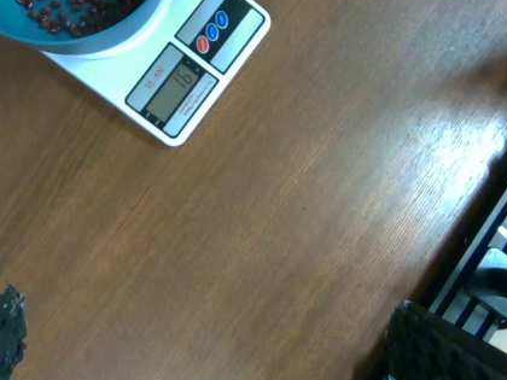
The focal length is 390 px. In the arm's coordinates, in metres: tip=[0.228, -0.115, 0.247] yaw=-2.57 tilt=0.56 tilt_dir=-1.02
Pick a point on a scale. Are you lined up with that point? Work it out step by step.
Scale: pixel (162, 76)
Where the gripper would land: (207, 249)
Offset right in the picture ≈ -0.042 m
Offset up in the picture ≈ 0.151 m
Picture right, in the arm's axes = (cos(yaw), sin(yaw)) = (cos(-2.57), sin(-2.57)) = (-0.841, -0.541)
Picture up, in the arm's axes = (-sin(yaw), cos(yaw)) = (0.541, -0.841)
Move = offset right * picture right + offset up * picture up = -0.042 * (-0.841, -0.541) + 0.151 * (0.541, -0.841) = (0.117, -0.104) m
Target = tip + move = (0.228, -0.115) + (0.117, -0.104) = (0.345, -0.219) m
Distance to move = sqrt(0.117^2 + (-0.104)^2) = 0.157 m
Lined up (within 0.02 m)? 0.157 >= 0.02, so no
